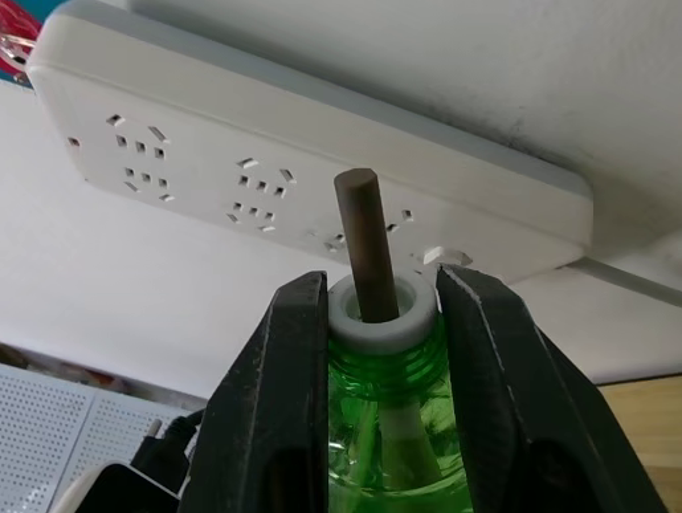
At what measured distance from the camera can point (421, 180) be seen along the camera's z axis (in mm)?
152

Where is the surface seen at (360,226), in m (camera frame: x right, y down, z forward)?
(0.003, -0.005, 0.087)

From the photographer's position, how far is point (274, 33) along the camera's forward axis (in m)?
0.15

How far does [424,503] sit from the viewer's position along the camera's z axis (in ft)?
0.31

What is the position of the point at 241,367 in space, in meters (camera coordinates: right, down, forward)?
(-0.013, 0.015, 0.071)

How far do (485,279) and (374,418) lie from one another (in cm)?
3.2

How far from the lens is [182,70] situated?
141 mm

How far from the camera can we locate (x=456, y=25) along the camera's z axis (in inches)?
5.19

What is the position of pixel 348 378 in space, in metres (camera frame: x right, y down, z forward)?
(0.001, 0.021, 0.090)

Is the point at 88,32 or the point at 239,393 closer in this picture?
the point at 239,393

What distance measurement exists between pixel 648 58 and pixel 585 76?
15mm

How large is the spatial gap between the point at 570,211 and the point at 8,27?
193 millimetres

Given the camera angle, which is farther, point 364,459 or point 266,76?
point 266,76

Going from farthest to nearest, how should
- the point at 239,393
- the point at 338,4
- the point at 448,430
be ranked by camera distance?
the point at 338,4 → the point at 448,430 → the point at 239,393

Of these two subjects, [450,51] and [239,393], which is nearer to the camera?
[239,393]

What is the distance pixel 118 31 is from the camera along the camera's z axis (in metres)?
0.14

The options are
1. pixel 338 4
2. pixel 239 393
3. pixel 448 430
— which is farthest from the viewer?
pixel 338 4

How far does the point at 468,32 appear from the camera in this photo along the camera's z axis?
133 mm

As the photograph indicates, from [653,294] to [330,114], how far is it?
6.92 inches

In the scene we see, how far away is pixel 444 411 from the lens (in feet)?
0.31

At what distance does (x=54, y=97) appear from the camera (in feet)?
0.49

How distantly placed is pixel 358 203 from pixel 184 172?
0.11 metres
